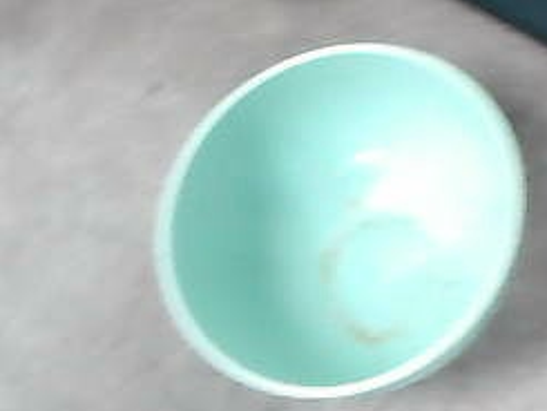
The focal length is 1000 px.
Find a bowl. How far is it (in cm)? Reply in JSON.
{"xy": [342, 211], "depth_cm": 37.0}
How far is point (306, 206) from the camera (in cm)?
36.7
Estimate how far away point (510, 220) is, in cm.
30.3
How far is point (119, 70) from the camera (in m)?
0.433
